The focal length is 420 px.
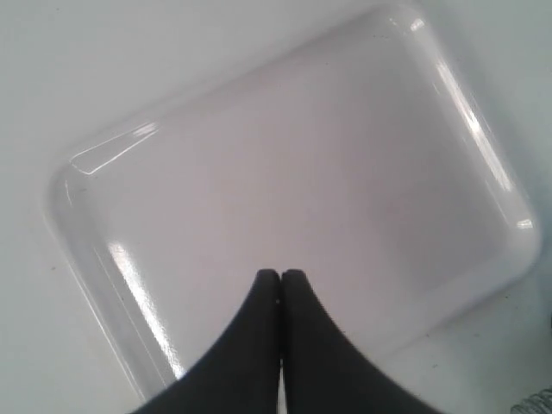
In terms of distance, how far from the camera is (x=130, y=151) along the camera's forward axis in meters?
0.266

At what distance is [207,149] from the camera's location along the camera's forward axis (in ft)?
0.879

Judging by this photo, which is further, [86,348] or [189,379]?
[86,348]

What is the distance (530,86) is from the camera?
11.08 inches

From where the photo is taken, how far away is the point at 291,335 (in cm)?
8.5

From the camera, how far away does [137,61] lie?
27.1 centimetres

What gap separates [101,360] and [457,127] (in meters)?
0.266

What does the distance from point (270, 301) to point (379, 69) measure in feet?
0.714

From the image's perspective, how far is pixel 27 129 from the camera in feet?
0.874

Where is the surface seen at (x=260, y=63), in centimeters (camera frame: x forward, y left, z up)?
(27.2, 0.9, 8.0)

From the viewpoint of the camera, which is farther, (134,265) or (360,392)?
(134,265)

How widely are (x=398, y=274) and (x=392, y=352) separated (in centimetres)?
4.9

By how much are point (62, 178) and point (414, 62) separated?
0.763 ft

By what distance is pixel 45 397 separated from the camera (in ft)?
0.852

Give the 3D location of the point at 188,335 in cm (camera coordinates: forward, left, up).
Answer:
(26.4, 5.4, -9.1)

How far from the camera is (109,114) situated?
10.50 inches

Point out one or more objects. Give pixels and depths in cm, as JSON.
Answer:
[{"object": "tray", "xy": [302, 172], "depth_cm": 27.0}]
